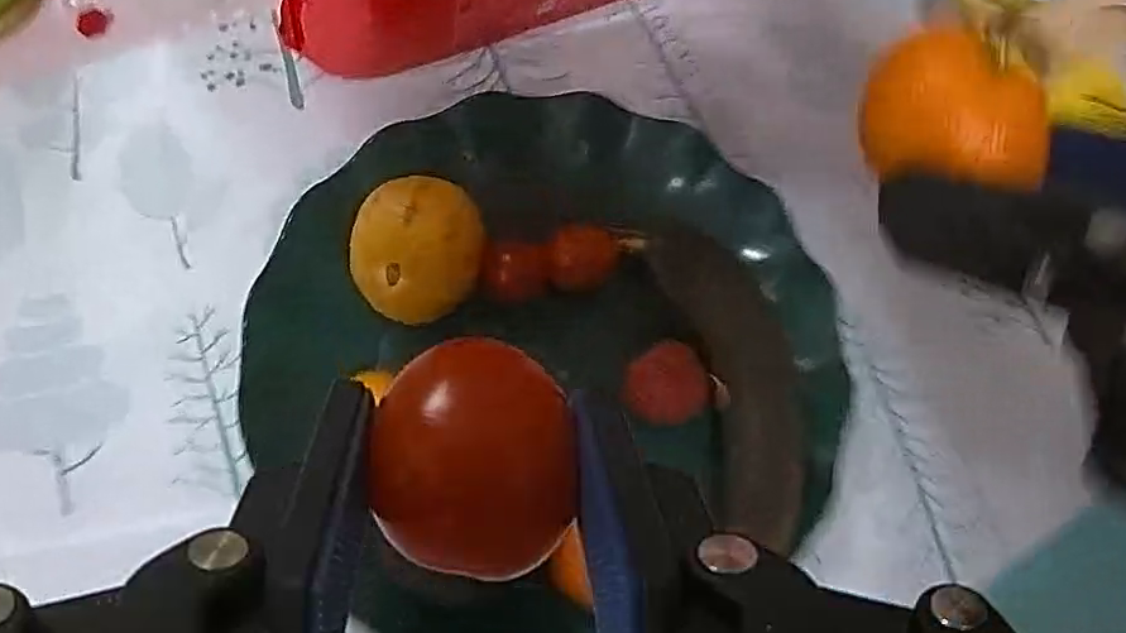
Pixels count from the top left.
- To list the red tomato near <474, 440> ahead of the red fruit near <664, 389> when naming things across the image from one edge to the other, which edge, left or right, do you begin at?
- Left
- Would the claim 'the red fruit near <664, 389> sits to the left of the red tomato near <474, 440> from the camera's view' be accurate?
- No
